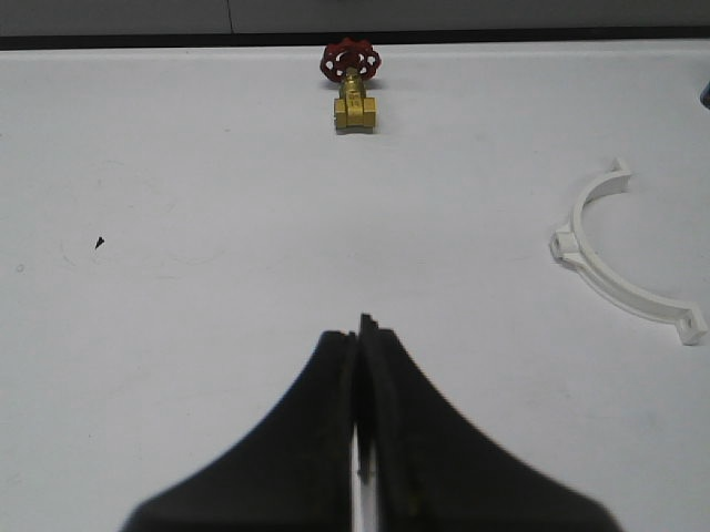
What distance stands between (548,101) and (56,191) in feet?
1.356

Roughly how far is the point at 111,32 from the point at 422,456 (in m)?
0.559

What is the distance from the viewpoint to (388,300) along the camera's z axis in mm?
362

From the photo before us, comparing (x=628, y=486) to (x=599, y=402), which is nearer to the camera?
(x=628, y=486)

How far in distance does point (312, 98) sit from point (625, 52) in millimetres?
310

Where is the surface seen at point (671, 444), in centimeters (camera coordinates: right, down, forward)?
(17.9, 11.6, 31.1)

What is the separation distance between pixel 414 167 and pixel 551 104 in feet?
0.495

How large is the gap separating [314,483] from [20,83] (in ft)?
1.758

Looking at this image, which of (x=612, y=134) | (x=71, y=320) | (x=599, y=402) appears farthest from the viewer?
(x=612, y=134)

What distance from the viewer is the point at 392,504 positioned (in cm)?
6.6

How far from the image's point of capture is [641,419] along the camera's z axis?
0.319 metres

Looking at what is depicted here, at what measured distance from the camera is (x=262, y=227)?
395 mm

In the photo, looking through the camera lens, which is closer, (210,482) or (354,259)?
(210,482)

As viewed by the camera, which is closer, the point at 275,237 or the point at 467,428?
the point at 467,428

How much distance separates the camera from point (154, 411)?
314 millimetres

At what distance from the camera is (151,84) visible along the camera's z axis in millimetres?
487

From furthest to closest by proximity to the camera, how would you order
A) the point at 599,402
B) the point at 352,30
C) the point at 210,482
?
the point at 352,30 → the point at 599,402 → the point at 210,482

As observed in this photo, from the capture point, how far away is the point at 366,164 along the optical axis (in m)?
0.437

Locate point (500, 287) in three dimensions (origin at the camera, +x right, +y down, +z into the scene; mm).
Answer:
(99, 31, 371)

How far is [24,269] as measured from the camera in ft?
1.206

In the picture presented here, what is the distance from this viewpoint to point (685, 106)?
19.17 inches

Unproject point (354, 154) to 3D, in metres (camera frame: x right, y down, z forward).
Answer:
(-0.001, -0.071, 0.444)

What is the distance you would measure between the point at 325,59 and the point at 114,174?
19.8cm
